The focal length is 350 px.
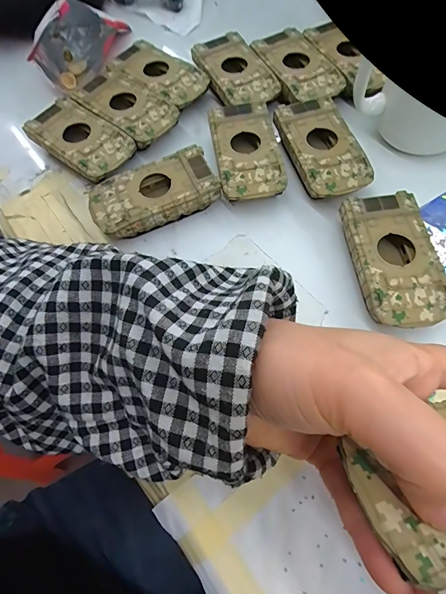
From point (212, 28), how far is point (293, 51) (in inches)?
5.23

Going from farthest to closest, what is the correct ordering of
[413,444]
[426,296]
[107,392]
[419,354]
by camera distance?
[426,296] → [107,392] → [419,354] → [413,444]

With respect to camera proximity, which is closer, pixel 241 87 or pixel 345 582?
pixel 345 582

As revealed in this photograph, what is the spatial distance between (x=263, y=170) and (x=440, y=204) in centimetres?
14.0

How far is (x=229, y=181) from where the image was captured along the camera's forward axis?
265 millimetres

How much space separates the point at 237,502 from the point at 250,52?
1.219 ft

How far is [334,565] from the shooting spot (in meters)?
0.18

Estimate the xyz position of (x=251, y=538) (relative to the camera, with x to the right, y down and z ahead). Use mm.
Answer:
(15, 129, 185)

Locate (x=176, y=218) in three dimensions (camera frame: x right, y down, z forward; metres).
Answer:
(-0.036, -0.061, 0.269)

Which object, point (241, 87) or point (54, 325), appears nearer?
point (54, 325)

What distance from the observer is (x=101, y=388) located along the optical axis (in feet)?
0.53

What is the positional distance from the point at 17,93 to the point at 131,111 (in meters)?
0.21

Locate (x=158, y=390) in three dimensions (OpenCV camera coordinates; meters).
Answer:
(-0.024, 0.036, 0.131)

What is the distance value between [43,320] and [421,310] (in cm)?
21.1

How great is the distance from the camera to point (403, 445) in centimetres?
9.4

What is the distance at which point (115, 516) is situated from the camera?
1.078 ft

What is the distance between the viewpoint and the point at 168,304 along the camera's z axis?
0.449 ft

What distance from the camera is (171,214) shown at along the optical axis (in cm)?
26.2

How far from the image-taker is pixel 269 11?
44.0cm

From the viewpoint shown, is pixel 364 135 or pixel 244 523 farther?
pixel 364 135

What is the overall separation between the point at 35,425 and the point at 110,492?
0.20 meters

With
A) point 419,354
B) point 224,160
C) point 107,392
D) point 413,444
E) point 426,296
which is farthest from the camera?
point 224,160

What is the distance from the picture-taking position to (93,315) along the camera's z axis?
0.16 metres
